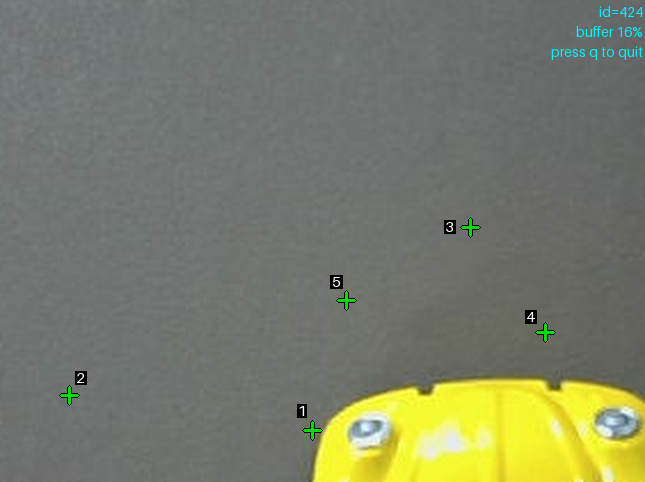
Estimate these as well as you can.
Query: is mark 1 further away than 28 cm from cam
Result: Nope.
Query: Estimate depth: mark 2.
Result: 16.2 cm.
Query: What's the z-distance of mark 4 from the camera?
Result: 14.7 cm.
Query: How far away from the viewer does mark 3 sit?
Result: 14.9 cm.
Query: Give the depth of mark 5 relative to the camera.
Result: 15.3 cm.
